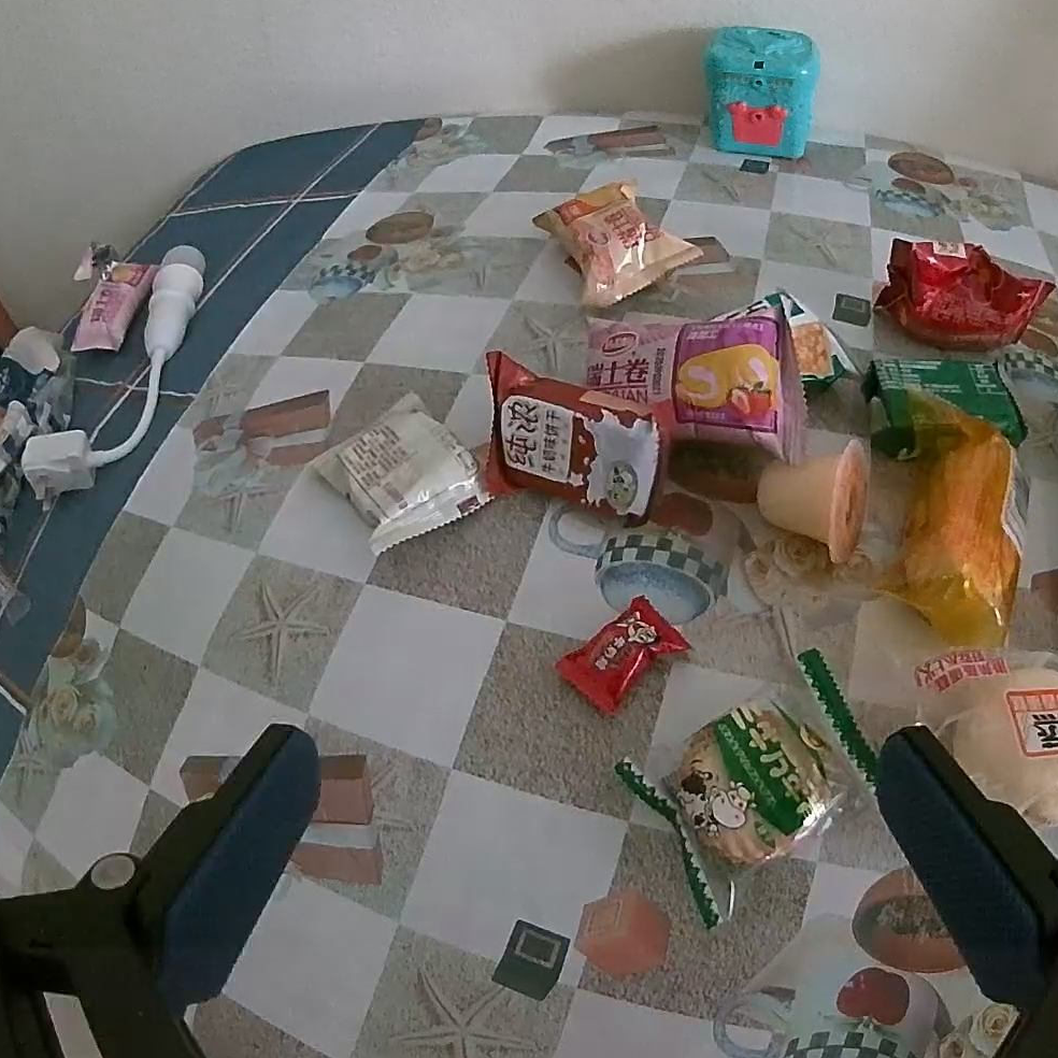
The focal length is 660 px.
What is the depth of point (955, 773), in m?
0.08
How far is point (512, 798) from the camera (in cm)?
22.1
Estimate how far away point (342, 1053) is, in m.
0.17
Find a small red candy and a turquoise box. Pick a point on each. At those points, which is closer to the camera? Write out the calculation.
Small red candy: pixel (599, 669), depth ≈ 23.2 cm
Turquoise box: pixel (760, 72), depth ≈ 35.6 cm
Comparison: 23.2 < 35.6
Closer to the camera: small red candy
